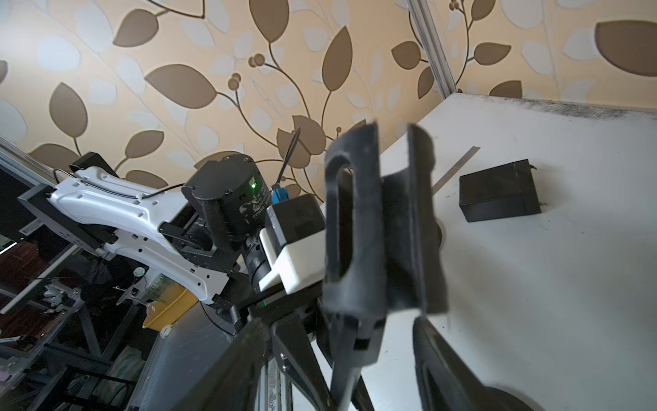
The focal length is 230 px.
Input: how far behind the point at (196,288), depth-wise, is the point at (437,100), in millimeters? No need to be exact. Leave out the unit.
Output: 306
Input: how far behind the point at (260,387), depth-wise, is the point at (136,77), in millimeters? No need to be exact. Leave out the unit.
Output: 123
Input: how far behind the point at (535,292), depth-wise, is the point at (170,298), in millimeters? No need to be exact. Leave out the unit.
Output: 562
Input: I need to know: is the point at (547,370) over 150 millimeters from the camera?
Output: Yes.
